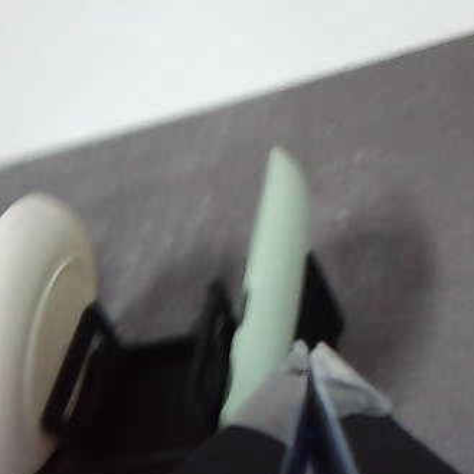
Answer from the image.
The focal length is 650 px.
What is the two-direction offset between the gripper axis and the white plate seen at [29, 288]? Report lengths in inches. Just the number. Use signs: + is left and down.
(+6.4, +3.5)

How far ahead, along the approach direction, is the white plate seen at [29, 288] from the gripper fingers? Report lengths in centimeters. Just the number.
22.5

